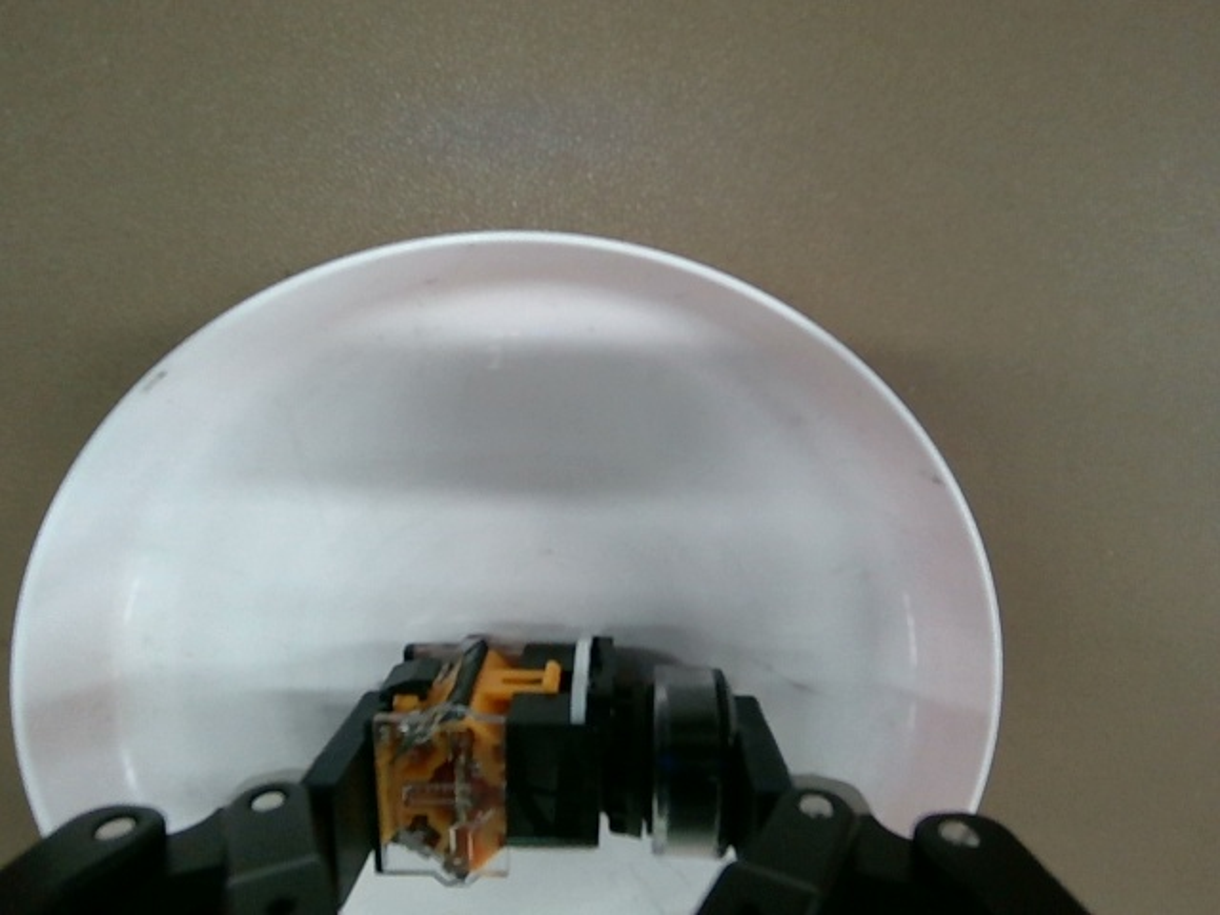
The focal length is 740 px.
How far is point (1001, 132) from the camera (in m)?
0.141
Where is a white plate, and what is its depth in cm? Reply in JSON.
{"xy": [509, 433], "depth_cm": 14.5}
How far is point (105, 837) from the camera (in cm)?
9.9
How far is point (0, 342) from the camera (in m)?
0.135
